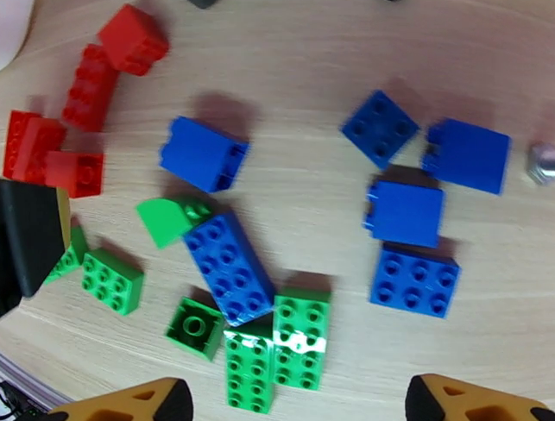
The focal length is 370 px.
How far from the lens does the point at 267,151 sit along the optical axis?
22.0 cm

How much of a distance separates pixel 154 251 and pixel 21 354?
0.946 ft

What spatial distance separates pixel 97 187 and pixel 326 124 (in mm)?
174

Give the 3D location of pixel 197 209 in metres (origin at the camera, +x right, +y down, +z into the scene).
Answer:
(-0.048, -0.001, 0.214)

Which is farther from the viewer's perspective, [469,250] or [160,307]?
[160,307]

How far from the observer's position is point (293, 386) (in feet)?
0.772

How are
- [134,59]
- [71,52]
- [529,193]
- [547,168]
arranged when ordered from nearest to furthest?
1. [547,168]
2. [529,193]
3. [134,59]
4. [71,52]

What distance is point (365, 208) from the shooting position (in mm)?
209

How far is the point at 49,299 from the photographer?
0.968 ft

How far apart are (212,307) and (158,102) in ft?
0.484

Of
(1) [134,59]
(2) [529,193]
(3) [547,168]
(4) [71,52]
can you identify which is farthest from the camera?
(4) [71,52]

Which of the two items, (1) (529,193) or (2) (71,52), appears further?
(2) (71,52)

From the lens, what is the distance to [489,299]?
7.62 inches

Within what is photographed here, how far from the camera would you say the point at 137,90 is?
240mm

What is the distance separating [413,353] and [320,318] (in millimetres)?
71

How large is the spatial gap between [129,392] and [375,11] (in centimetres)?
22.5

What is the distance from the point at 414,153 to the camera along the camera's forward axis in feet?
0.648

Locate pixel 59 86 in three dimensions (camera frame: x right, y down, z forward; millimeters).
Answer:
(-195, -110, 262)

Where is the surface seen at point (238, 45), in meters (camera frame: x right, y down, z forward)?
(-0.026, -0.106, 0.216)

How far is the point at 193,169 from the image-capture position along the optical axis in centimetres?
20.0

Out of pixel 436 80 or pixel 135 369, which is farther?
pixel 135 369

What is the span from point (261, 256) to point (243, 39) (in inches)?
5.53

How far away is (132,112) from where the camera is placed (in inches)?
9.55
